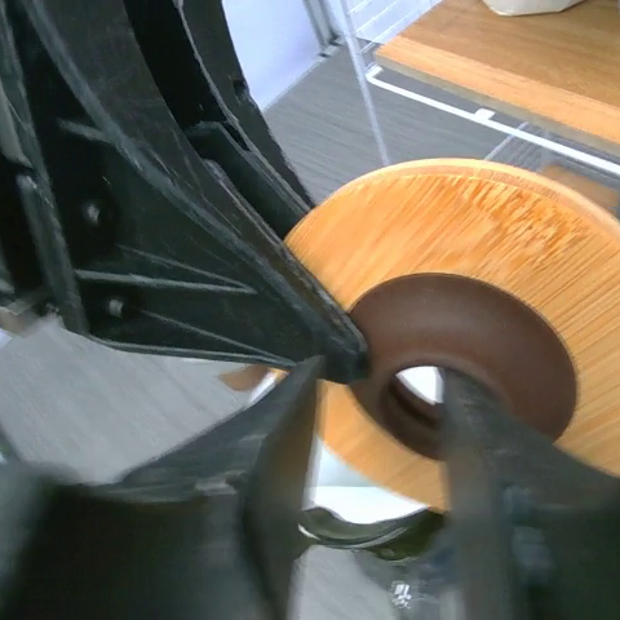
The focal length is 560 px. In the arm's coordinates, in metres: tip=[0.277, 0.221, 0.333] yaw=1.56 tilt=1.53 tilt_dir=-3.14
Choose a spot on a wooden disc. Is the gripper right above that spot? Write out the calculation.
Wooden disc: at (479, 220)
Going straight down, the gripper lands at: (377, 374)
Gap right in the picture ≈ 0.033 m
Gap up in the picture ≈ 0.018 m
Picture right, in the arm's axes = (cos(yaw), sin(yaw)) = (cos(1.56), sin(1.56)) = (0.011, 1.000)
Picture up, in the arm's axes = (-sin(yaw), cos(yaw)) = (-1.000, 0.011)
Move = gap right × picture right + gap up × picture up = 0.033 × (0.011, 1.000) + 0.018 × (-1.000, 0.011) = (-0.018, 0.033) m
Target = tip + move = (0.277, 0.221) + (-0.018, 0.033) = (0.259, 0.254) m
Distance to move = √((-0.018)² + 0.033²) = 0.038 m
Lined up (within 0.02 m)? 0.038 ≥ 0.02, so no
